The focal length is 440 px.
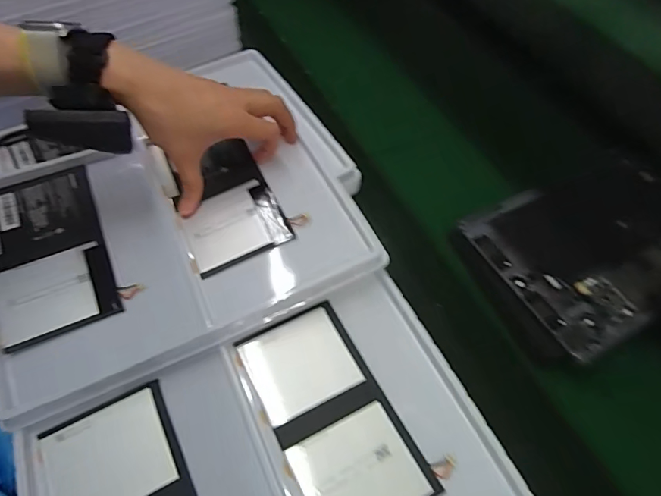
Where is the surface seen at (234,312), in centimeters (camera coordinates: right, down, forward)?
(-7.9, 5.2, 36.1)

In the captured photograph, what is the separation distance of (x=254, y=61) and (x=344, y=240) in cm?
30.4

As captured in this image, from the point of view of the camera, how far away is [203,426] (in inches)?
13.46

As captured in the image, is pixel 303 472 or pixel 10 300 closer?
pixel 303 472

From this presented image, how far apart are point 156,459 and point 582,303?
0.382m

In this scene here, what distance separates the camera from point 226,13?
54.8cm

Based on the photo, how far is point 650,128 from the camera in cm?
61.2

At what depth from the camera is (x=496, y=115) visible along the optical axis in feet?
2.318

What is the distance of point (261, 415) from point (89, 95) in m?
0.273

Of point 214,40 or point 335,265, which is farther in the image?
point 214,40

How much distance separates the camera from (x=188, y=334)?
349 millimetres

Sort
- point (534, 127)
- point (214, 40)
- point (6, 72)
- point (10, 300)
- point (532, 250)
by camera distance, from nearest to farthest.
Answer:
1. point (6, 72)
2. point (10, 300)
3. point (532, 250)
4. point (214, 40)
5. point (534, 127)

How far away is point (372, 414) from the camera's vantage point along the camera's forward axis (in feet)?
1.143

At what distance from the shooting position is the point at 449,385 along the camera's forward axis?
0.357 m

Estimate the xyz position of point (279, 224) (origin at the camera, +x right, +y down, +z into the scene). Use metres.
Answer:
(-0.047, -0.022, 0.406)

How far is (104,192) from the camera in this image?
1.409ft

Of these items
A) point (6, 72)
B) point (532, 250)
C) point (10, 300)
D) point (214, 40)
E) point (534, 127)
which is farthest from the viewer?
point (534, 127)

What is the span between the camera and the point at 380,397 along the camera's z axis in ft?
1.169

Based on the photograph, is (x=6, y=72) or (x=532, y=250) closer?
(x=6, y=72)

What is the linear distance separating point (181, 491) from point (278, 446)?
0.243 feet

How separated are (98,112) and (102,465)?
26.1cm

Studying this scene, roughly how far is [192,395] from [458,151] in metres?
0.547

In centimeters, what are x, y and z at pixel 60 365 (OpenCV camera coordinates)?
(-21.0, 9.1, 34.1)
